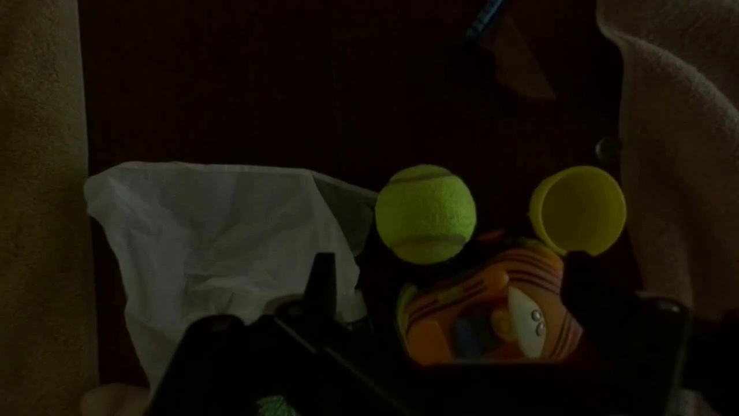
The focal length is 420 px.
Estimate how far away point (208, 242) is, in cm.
29.5
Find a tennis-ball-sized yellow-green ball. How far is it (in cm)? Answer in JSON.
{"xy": [425, 214], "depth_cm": 25.1}
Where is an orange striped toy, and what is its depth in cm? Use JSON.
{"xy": [491, 271], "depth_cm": 26.5}
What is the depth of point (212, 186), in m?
0.29
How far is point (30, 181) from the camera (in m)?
0.29
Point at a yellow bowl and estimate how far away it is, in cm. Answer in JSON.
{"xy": [579, 211], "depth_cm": 28.9}
